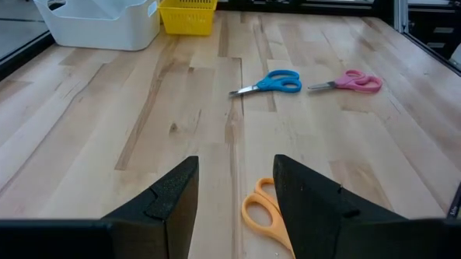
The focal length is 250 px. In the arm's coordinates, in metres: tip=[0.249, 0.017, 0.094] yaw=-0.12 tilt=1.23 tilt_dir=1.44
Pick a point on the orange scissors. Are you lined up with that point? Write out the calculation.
Orange scissors: at (260, 197)
Spot straight below the gripper: below the picture
Error right in the picture: about 0.032 m
Error up in the picture: about 0.059 m
Picture right, in the arm's axes = (cos(yaw), sin(yaw)) = (cos(-0.12), sin(-0.12)) = (0.993, -0.120)
Picture up, in the arm's axes = (-sin(yaw), cos(yaw)) = (0.120, 0.993)
Move = error right * picture right + error up * picture up = 0.032 * (0.993, -0.120) + 0.059 * (0.120, 0.993) = (0.039, 0.055) m
New position = tip + move = (0.249, 0.017) + (0.039, 0.055) = (0.288, 0.072) m
Length of the move = sqrt(0.039^2 + 0.055^2) = 0.067 m
Lined up (within 0.02 m)? 0.067 >= 0.02, so no
